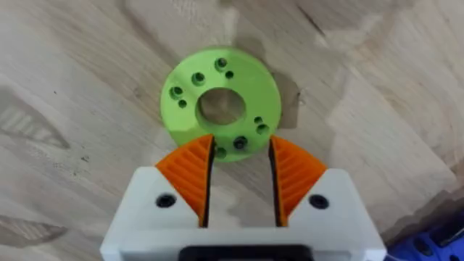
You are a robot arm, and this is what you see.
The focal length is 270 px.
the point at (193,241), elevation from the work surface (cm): 14
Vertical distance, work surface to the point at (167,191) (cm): 11
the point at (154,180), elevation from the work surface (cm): 10
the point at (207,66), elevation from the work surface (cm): 2
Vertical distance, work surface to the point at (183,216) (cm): 12
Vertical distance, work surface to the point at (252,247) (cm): 14
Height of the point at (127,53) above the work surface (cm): 0
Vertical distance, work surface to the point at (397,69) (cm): 0
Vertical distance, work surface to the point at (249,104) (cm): 2
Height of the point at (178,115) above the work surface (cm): 2
